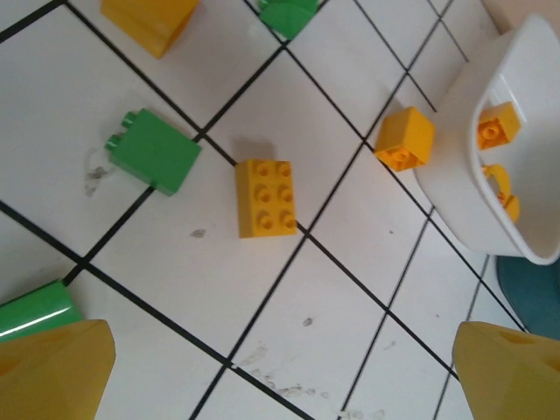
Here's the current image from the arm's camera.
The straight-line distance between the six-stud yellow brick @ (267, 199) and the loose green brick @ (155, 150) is 0.069 m.
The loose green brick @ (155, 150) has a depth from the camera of 0.185 m.
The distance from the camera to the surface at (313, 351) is 0.240 m.
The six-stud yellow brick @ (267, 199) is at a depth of 0.210 m.
